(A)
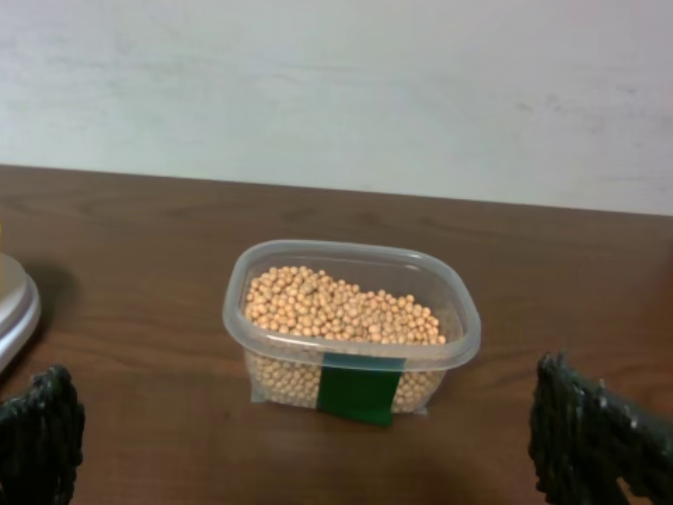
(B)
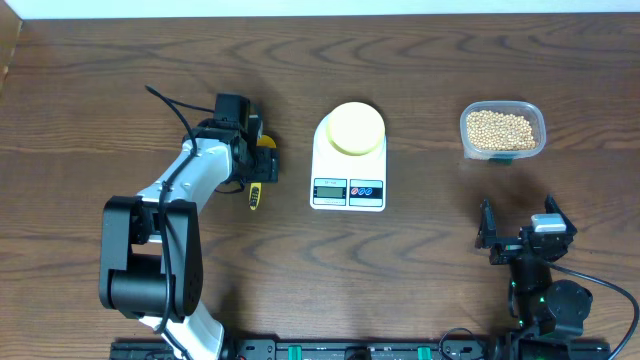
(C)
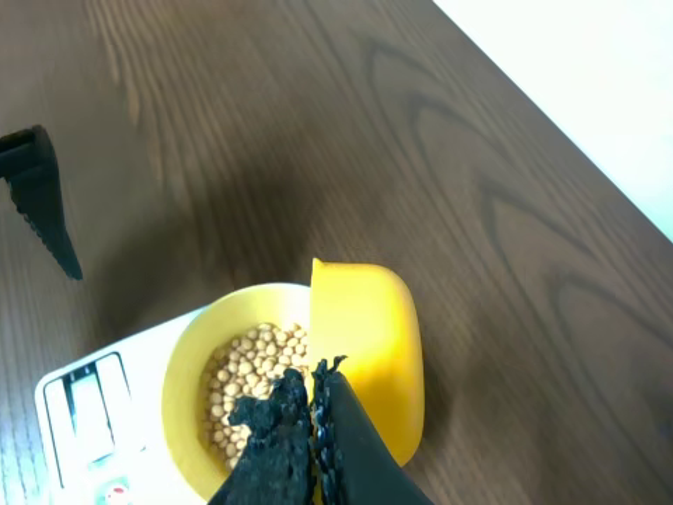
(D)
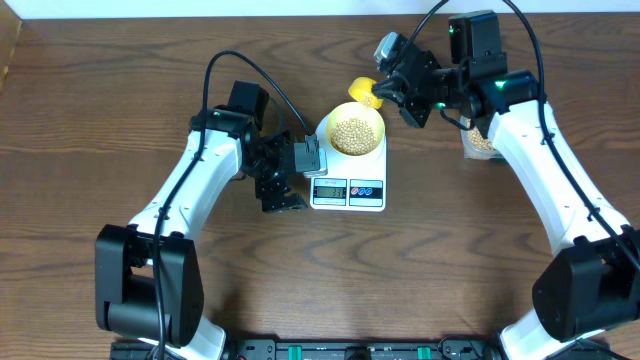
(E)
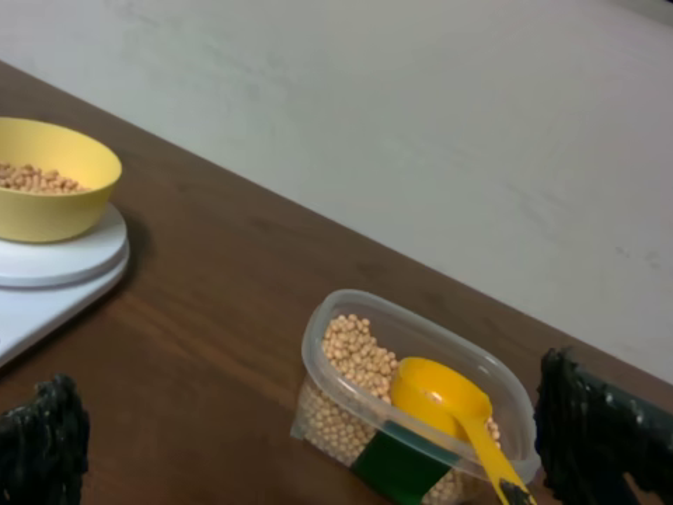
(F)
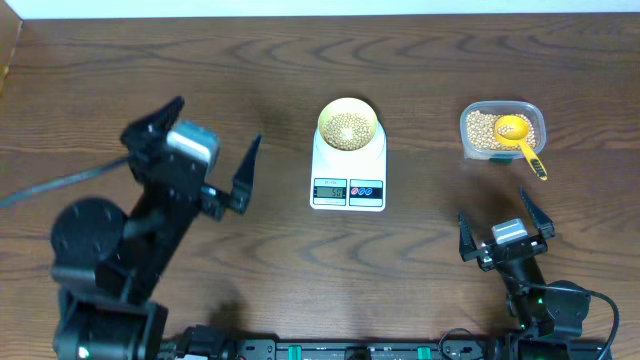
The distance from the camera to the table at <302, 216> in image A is 0.534 m.
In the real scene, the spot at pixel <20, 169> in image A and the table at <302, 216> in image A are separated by 0.400 m, point to point.
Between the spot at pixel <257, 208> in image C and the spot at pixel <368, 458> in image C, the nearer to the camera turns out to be the spot at pixel <368, 458> in image C.
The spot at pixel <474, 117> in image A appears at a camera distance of 0.567 m.
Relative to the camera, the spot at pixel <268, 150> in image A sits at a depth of 0.579 m.
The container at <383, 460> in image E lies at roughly 0.271 m from the camera.
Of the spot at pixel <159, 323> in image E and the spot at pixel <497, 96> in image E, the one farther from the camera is the spot at pixel <497, 96> in image E.
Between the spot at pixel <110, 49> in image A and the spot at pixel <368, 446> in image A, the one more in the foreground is the spot at pixel <368, 446> in image A.
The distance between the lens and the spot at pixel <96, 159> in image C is 0.387 m.
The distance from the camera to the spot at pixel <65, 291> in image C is 0.331 m.
